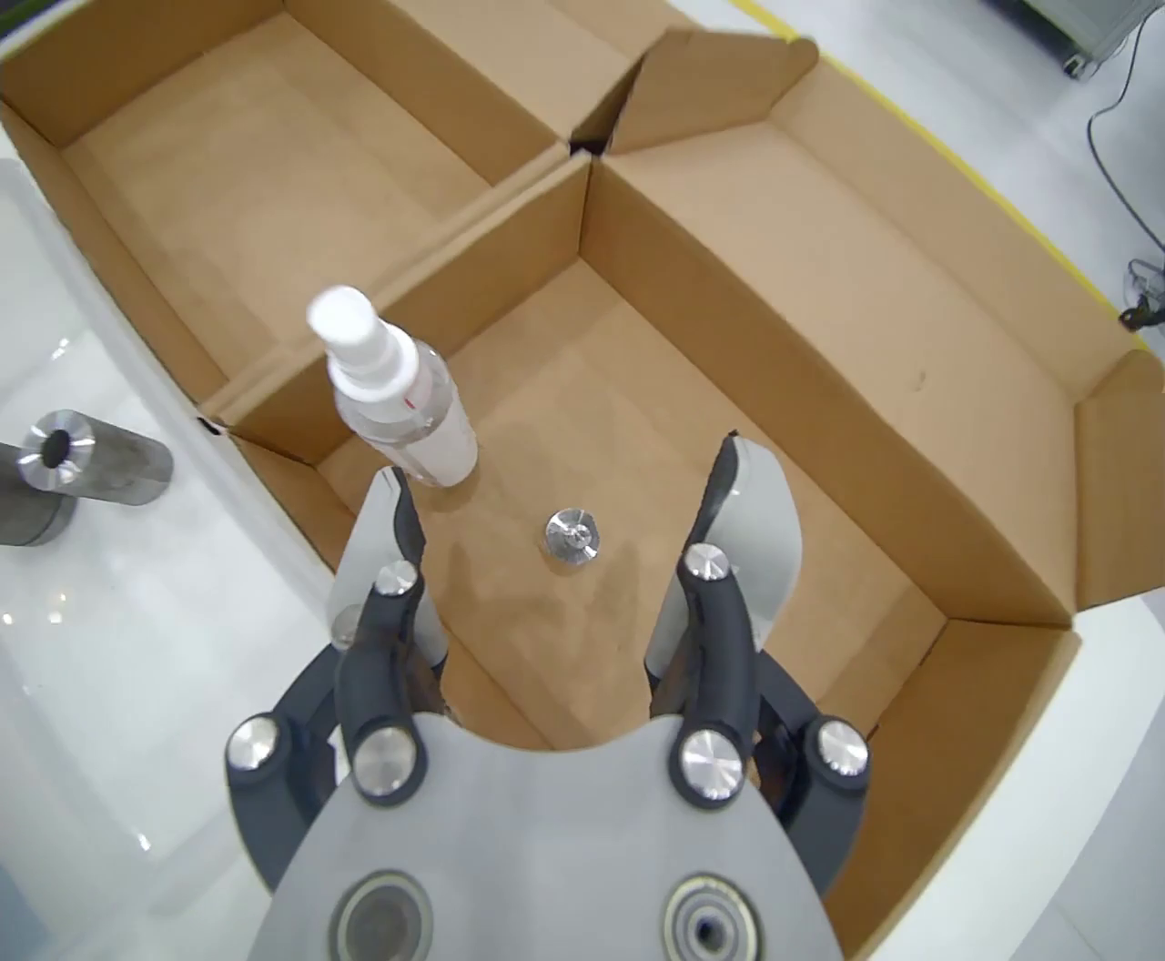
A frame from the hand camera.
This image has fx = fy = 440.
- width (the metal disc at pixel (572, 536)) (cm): 2.8
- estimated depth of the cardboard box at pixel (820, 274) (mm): 222
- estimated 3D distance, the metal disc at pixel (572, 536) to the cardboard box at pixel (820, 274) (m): 0.190
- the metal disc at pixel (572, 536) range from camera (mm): 221
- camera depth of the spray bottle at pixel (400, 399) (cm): 13.3
